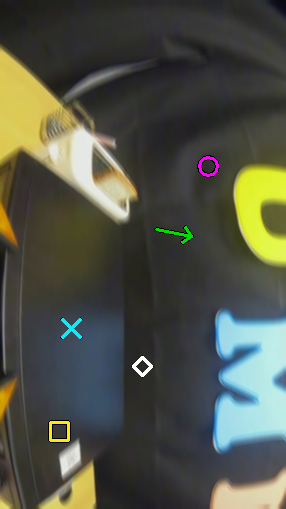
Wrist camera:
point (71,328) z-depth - 21.3 centimetres
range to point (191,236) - 62.9 centimetres
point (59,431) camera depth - 16.3 centimetres
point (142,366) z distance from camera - 58.7 centimetres
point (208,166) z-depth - 65.7 centimetres
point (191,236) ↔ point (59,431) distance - 55.6 centimetres
